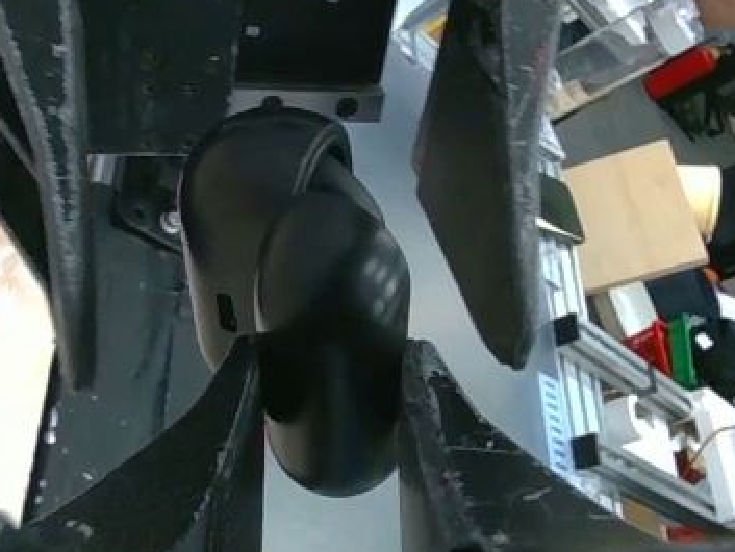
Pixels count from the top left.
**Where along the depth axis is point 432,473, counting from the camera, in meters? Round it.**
approximately 0.10 meters

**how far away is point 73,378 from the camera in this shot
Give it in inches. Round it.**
approximately 6 inches

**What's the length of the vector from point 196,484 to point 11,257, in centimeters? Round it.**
approximately 38 centimeters

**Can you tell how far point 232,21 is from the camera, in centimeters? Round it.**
approximately 20 centimeters

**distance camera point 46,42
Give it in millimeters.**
approximately 155 millimeters

